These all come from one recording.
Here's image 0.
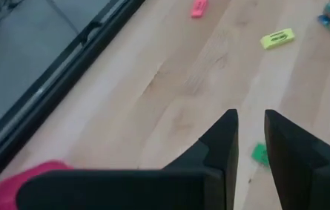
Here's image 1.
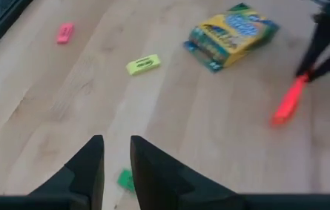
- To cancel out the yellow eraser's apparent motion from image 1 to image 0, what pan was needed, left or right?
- Right
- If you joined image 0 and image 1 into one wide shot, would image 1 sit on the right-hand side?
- Yes
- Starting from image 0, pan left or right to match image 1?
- Right
